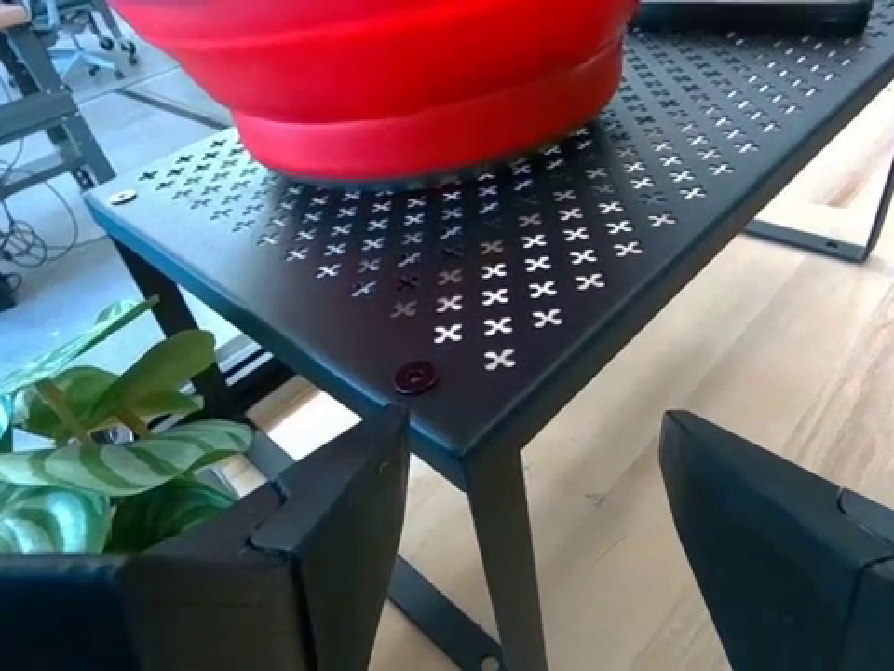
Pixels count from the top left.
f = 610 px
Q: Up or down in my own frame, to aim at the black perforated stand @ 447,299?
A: It has to go up to point at the black perforated stand @ 447,299.
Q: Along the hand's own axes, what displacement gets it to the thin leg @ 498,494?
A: About 0.7 cm to the left, 2.0 cm down and 1.4 cm forward.
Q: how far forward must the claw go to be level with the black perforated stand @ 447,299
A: The black perforated stand @ 447,299: 5.1 cm.
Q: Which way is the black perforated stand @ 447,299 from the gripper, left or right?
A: Left, no doubt.
